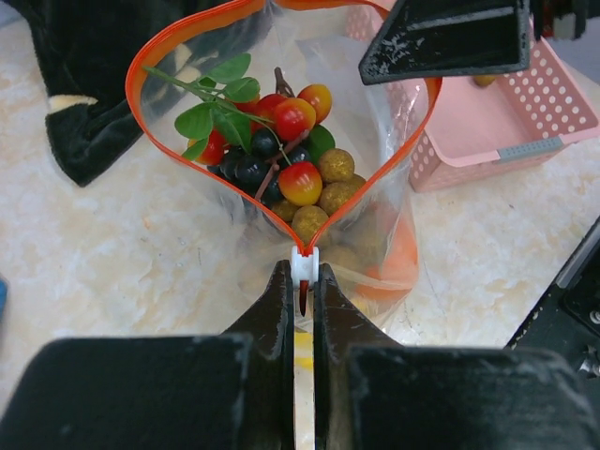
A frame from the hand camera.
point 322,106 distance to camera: 8.9 inches
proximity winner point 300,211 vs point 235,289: point 300,211
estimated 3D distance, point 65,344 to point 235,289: 13.5 inches
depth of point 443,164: 14.3 inches
